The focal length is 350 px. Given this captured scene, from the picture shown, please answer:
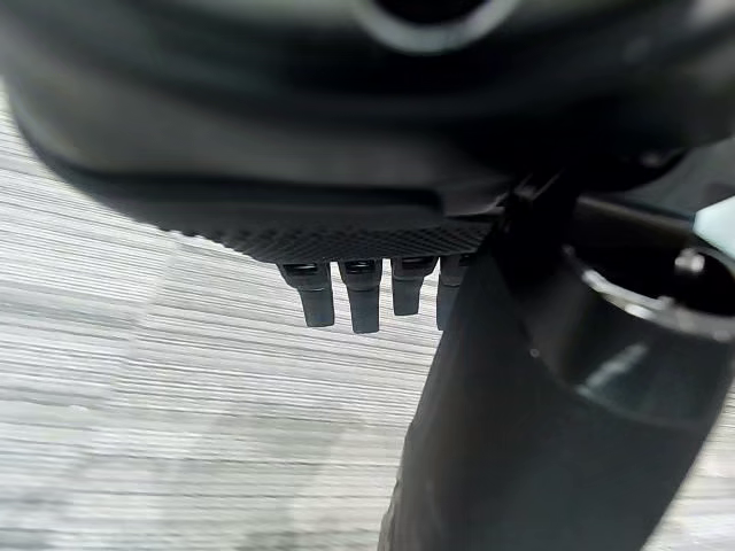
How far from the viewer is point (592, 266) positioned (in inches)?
2.02

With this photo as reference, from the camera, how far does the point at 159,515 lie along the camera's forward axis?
193 mm

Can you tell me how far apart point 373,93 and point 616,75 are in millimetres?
29

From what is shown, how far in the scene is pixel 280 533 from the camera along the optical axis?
0.208 m

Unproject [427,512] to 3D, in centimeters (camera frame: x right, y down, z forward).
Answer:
(0.9, 4.5, 7.1)

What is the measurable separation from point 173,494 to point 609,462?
0.765ft

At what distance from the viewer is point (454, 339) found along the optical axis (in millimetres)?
67

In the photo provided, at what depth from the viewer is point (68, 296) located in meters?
0.235

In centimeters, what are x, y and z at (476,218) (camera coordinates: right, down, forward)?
(1.7, -1.3, 6.3)

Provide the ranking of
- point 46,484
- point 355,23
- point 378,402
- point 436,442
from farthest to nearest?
1. point 378,402
2. point 46,484
3. point 436,442
4. point 355,23

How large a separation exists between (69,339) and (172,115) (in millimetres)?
257

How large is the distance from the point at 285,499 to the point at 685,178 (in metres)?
0.246

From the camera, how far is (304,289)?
12.3 centimetres

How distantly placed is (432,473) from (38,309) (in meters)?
0.283

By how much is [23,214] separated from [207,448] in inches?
8.55

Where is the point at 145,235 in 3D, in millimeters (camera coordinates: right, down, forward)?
(-185, -42, 272)

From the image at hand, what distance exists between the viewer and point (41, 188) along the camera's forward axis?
0.262 metres

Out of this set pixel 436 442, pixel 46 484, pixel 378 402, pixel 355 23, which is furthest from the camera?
pixel 378 402

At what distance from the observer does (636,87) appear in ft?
0.142

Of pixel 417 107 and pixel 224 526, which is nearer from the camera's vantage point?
pixel 417 107

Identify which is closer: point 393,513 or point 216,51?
point 216,51

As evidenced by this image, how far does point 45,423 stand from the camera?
0.652ft
